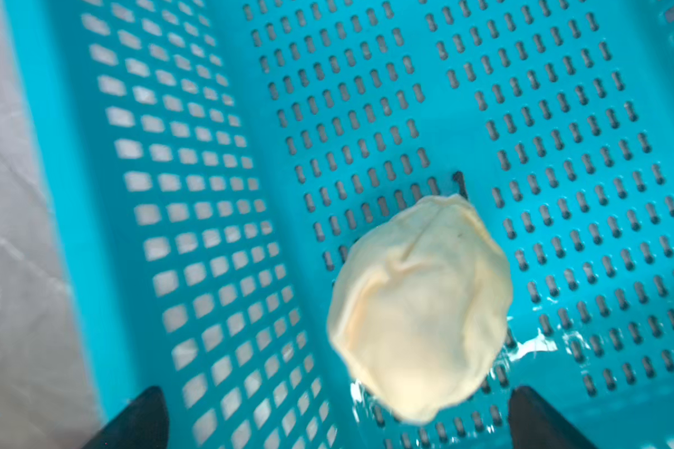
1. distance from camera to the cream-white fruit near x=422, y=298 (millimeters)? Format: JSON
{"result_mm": 129}
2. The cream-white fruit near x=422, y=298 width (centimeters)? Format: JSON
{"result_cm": 7.0}
